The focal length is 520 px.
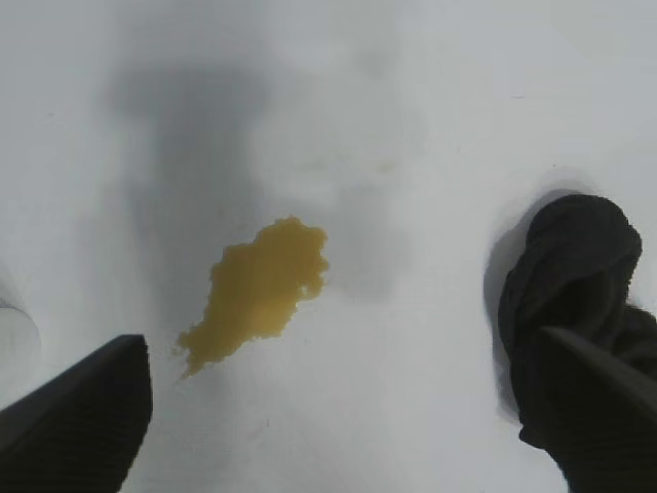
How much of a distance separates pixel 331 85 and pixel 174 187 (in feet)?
0.38

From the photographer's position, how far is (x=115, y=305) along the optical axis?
13.00 inches

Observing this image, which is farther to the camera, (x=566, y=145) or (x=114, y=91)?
(x=114, y=91)

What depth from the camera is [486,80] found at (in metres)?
0.27

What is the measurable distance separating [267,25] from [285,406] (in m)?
0.22

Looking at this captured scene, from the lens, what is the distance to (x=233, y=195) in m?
0.31

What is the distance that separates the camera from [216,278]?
0.32 meters

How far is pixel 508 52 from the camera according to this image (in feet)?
0.88

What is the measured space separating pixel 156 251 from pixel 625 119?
0.27 meters

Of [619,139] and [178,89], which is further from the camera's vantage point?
[178,89]

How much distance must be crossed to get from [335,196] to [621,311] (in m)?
0.15

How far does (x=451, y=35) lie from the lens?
0.28 metres

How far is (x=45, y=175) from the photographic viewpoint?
0.35 metres

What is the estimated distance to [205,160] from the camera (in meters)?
0.32

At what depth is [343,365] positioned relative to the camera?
29.1cm

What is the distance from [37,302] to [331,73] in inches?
9.31

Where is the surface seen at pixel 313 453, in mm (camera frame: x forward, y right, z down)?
(292, -10, 121)

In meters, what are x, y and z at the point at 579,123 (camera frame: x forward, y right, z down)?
(0.259, 0.121, -0.054)

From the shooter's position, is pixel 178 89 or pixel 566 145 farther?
pixel 178 89

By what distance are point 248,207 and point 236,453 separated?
0.14 metres

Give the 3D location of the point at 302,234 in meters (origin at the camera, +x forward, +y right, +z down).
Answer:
(0.302, -0.017, 0.000)
